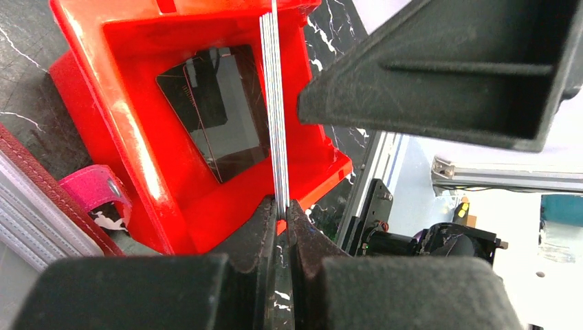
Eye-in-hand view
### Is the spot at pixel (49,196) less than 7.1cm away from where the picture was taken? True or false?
false

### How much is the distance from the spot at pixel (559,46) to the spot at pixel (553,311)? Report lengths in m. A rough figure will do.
Looks like 0.28m.

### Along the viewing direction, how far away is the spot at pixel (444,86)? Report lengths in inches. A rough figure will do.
Approximately 4in.

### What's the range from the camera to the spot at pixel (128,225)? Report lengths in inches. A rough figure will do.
6in or so.

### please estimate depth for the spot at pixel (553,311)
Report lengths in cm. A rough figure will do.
Close to 26cm.

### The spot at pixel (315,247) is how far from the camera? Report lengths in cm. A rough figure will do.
It's about 8cm away.

